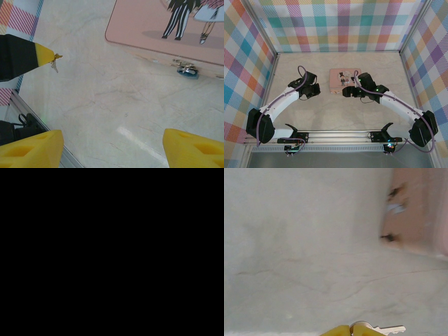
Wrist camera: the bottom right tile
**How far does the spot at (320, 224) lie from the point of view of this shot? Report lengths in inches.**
Its depth is about 7.9 in.

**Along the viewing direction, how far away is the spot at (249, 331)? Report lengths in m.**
It's roughly 0.189 m from the lens.

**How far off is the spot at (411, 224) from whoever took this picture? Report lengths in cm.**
I'd say 17.1 cm.

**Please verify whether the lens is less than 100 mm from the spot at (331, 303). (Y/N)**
N

